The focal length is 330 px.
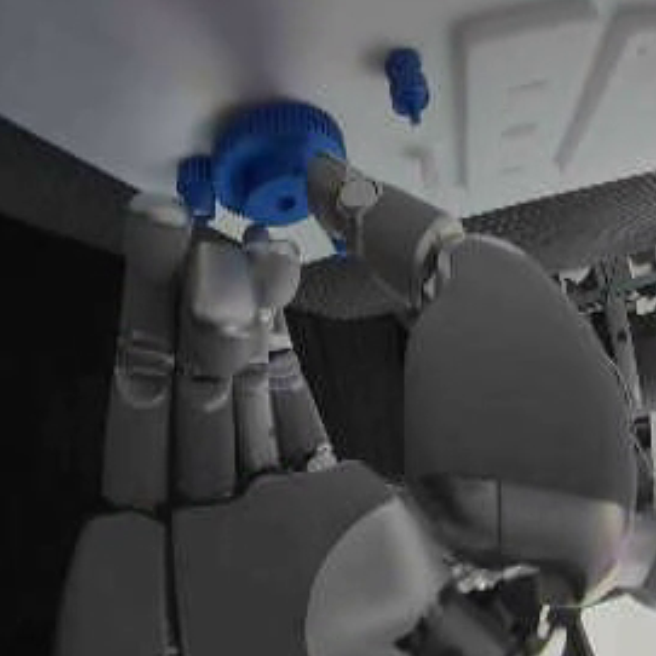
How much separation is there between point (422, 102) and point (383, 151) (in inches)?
2.22

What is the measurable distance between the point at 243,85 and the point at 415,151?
0.299 feet

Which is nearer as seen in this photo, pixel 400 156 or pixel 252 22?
pixel 252 22

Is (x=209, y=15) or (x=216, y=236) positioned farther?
(x=216, y=236)

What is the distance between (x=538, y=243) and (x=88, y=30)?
0.424 metres

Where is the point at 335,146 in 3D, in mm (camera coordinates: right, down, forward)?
(3, -58, 121)

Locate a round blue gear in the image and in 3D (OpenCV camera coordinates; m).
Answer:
(279, 156), at (-0.019, -0.052, 0.116)

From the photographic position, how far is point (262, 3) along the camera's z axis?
0.238 feet

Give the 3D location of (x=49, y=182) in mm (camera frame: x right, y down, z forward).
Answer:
(-151, -57, 130)

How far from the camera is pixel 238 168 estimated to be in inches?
4.84

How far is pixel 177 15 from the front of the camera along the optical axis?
0.070 metres

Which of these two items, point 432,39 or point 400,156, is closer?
point 432,39

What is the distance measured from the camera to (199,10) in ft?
0.232

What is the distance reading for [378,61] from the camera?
97 millimetres

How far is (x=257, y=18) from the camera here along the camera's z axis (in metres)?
0.077

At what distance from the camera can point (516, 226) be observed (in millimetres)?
272

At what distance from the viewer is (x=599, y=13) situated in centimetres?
6.6

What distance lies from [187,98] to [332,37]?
5.7cm
